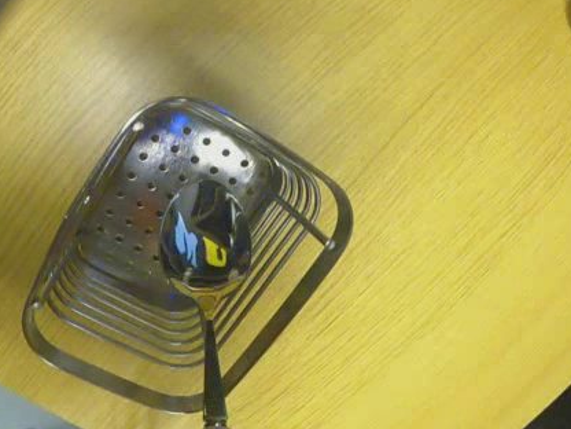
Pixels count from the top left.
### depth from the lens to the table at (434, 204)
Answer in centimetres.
25.7 centimetres from the camera.

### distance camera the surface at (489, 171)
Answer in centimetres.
Estimated at 26.2 centimetres.

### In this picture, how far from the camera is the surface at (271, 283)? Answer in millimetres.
Depth: 245 millimetres.

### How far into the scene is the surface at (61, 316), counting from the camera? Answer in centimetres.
Its depth is about 21.9 centimetres.

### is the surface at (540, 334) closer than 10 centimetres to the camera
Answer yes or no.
No.

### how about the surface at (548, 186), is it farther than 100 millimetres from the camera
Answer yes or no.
Yes.

